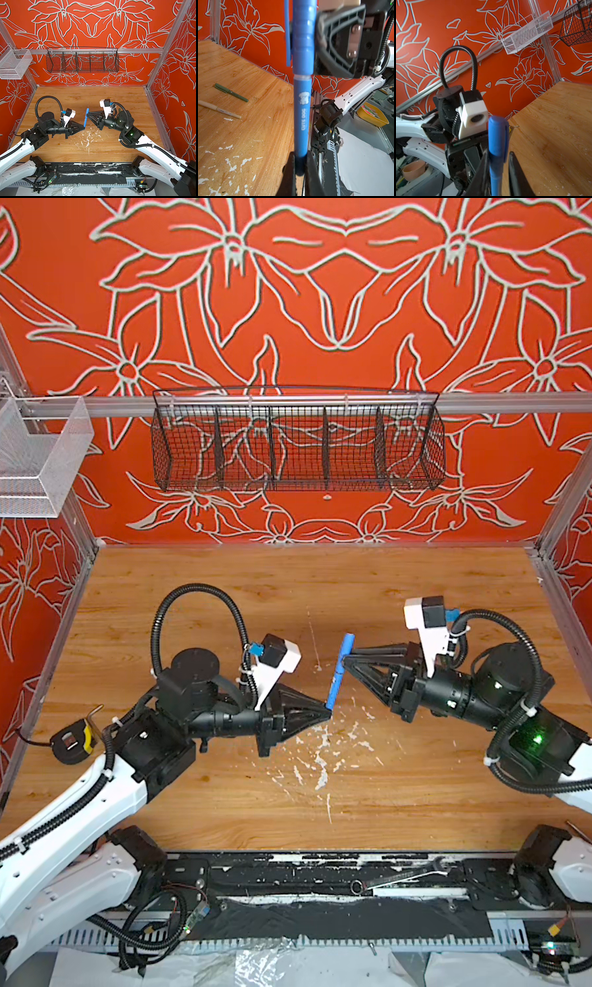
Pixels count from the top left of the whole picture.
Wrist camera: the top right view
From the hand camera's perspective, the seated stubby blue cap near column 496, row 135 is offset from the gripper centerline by 0.03 metres up.
